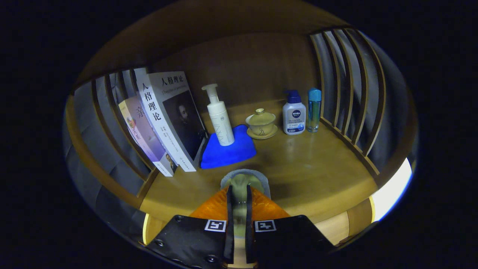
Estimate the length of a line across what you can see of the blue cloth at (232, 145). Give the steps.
Real size ≈ 12.6 cm
Edges: (203, 155), (252, 139)
Size in pixels = √((252 - 203)² + (155 - 139)²) = 52 px
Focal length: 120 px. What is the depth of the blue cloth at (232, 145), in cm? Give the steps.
Depth = focal length × real size / size in pixels = 120 × 12.6 / 52 = 29.1 cm
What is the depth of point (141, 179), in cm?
22.0
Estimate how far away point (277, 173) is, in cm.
22.0
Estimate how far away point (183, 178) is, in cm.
24.9
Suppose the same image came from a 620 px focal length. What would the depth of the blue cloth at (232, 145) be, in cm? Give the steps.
Depth = focal length × real size / size in pixels = 620 × 12.6 / 52 = 150.2 cm
